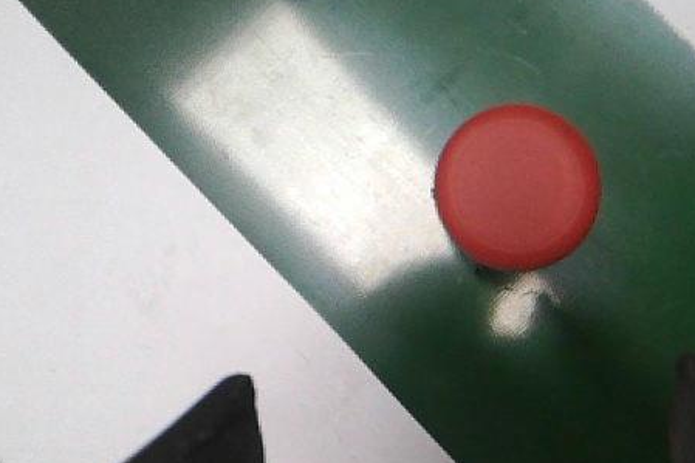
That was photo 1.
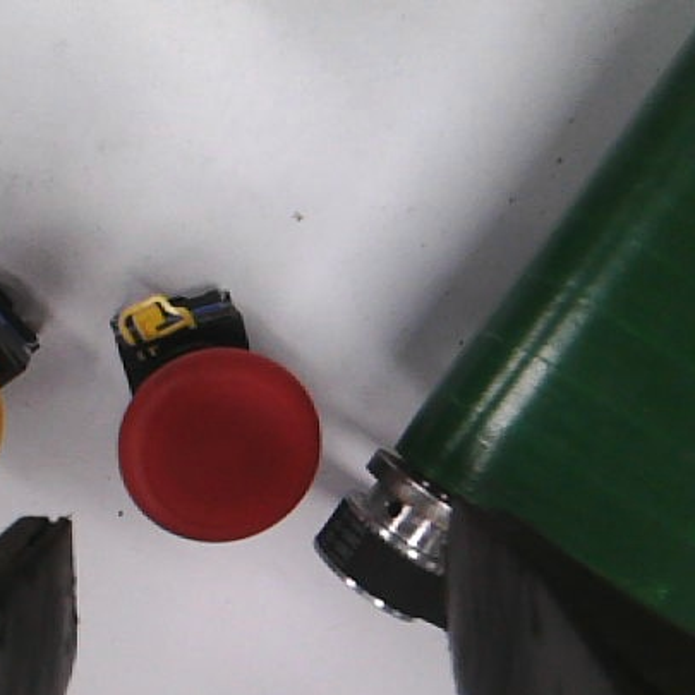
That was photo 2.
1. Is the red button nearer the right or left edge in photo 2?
Left.
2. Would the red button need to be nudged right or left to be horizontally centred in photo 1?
Left.
